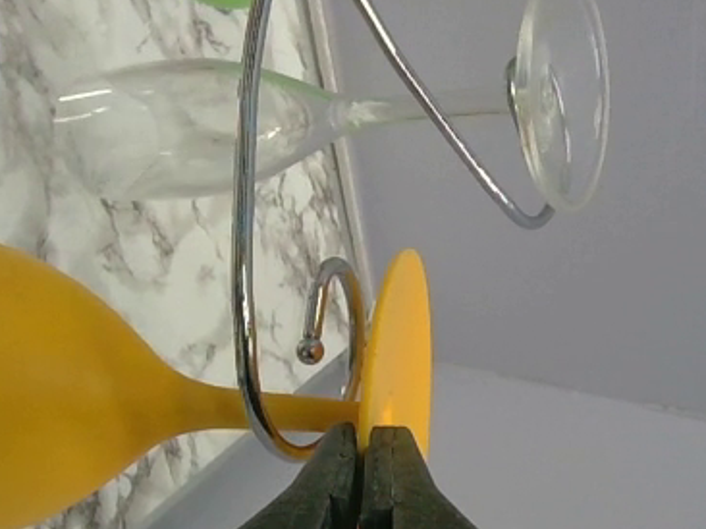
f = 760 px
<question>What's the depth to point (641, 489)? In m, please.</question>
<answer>approx. 0.552 m</answer>
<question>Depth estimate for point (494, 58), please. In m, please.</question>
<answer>approx. 0.591 m</answer>
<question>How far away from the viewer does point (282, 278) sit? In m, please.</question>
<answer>approx. 0.649 m</answer>
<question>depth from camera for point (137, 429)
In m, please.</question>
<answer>approx. 0.168 m</answer>
